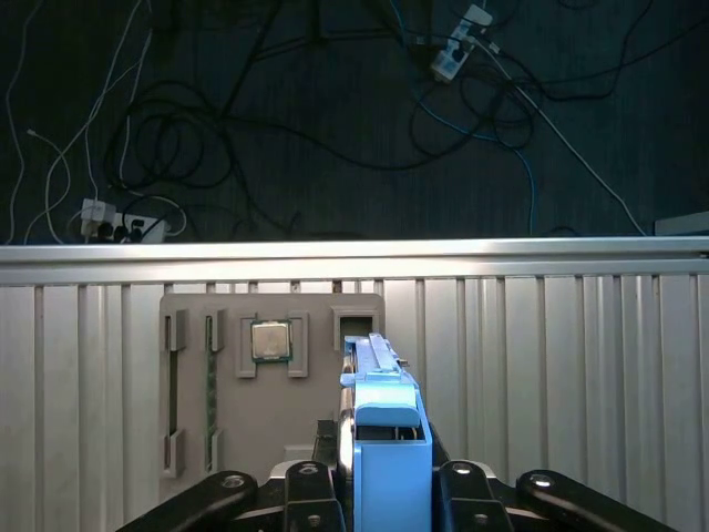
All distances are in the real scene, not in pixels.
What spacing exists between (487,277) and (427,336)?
0.272 feet

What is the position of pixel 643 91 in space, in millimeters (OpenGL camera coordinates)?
(866, 541, -1301)

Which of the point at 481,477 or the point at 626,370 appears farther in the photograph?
the point at 626,370

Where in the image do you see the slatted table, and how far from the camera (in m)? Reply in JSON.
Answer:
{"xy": [576, 366], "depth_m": 0.427}

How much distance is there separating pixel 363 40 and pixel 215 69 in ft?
1.439

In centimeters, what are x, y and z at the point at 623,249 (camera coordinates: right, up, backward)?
(26.6, 2.2, -43.1)

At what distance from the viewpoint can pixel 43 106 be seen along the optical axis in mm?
1251

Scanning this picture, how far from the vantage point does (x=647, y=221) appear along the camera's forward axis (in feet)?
4.255

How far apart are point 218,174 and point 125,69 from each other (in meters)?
0.408

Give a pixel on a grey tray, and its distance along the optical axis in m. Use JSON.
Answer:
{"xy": [299, 416], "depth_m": 0.404}

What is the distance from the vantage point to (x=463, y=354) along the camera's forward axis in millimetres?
423

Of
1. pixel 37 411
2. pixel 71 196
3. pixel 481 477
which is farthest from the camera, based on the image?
pixel 71 196

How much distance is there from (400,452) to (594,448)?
40.1 cm

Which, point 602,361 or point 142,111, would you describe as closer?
point 602,361

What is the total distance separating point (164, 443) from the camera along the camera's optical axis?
0.378 m

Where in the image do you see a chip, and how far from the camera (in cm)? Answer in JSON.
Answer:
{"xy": [269, 340], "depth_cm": 39.4}

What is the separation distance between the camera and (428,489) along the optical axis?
4.47 inches

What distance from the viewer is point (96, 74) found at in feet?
4.109

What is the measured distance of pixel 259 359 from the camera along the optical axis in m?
0.396

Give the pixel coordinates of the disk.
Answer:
(382,405)

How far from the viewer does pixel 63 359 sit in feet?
1.327
